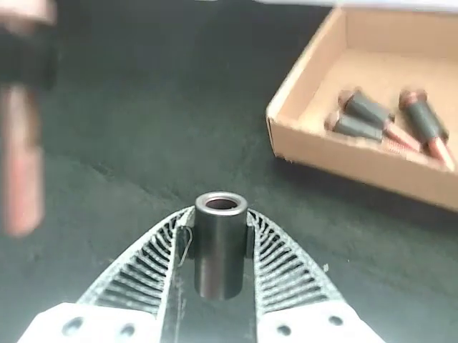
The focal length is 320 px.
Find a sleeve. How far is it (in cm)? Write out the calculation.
Location: (220, 258)
Opposite edges: (192, 244), (246, 247)
Apparent size = √((246 - 192)² + (247 - 244)²) = 54 px
Actual size ≈ 2.1 cm
Depth = focal length × actual size / apparent size = 320 × 2.1 / 54 = 12.4 cm
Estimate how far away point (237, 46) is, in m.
0.391
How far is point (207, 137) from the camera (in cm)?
30.3
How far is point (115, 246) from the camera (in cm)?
25.0
